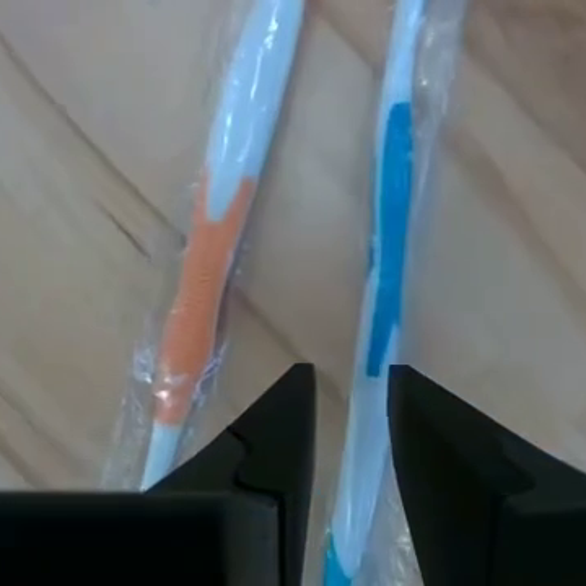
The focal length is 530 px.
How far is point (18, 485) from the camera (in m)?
0.132
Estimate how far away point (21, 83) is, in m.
0.128
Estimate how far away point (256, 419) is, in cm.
7.8
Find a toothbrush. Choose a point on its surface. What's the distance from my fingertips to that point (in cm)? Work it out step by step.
Where the fingertips would meet: pixel (352, 385), depth ≈ 10.9 cm
Toothbrush: pixel (259, 67), depth ≈ 12.3 cm
Forward = object depth - fingertip depth = 12.3 - 10.9 = 1.4 cm
Right of the fingertips ≈ -2.0 cm
Down from the fingertips ≈ -7.1 cm
Total distance = sqrt(forward^2 + right^2 + down^2) = sqrt(1.4^2 + (-2.0)^2 + (-7.1)^2) = 7.5 cm
